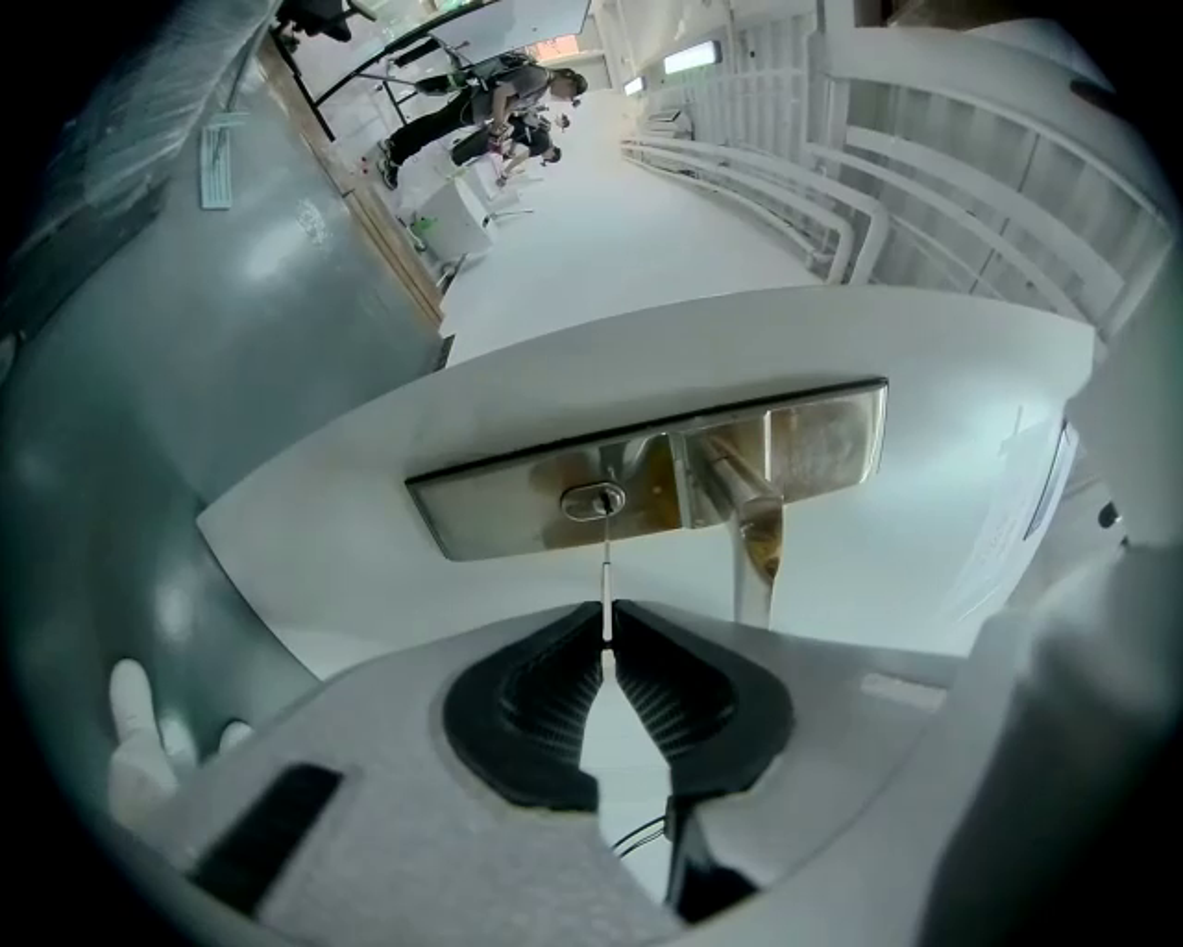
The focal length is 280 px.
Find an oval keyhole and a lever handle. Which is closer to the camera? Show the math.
Oval keyhole: at (592, 500), depth ≈ 15.2 cm
Lever handle: at (749, 509), depth ≈ 10.4 cm
Comparison: 10.4 < 15.2
Closer: lever handle
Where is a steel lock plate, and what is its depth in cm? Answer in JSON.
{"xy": [649, 483], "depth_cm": 14.7}
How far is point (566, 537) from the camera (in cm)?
16.5
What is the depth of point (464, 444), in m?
0.151
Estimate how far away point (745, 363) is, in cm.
12.5
